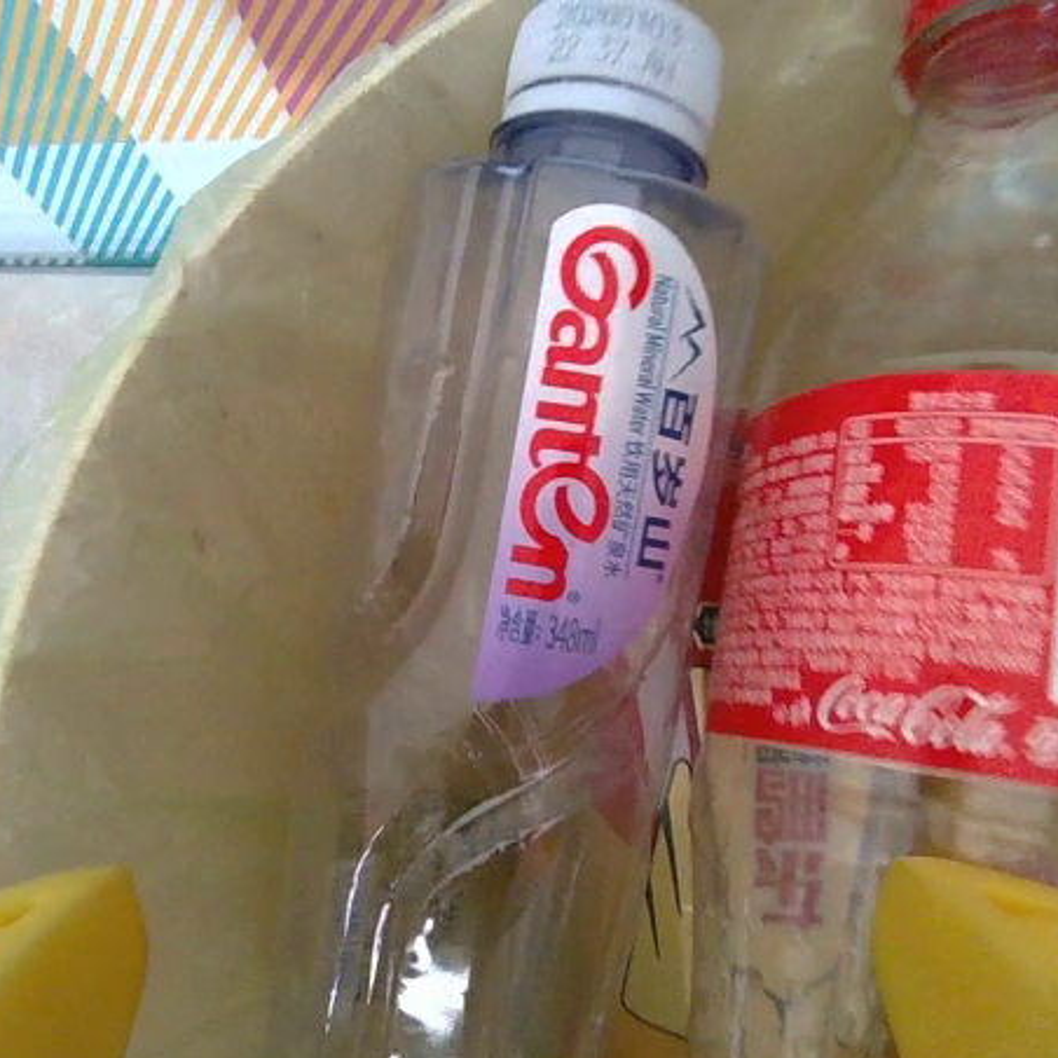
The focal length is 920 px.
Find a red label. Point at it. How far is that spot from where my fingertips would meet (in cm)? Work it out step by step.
Where the fingertips would meet: pixel (504, 911), depth ≈ 9.3 cm
Red label: pixel (981, 584), depth ≈ 10.2 cm
Ahead = object depth − fingertip depth = 10.2 − 9.3 = 0.9 cm
Right of the fingertips ≈ 5.4 cm
Down from the fingertips ≈ -3.3 cm
Distance = √(ahead² + right² + down²) = √(0.9² + 5.4² + (-3.3)²) = 6.4 cm
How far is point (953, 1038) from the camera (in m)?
0.08
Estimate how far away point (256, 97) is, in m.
0.41
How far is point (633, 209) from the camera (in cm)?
11.7
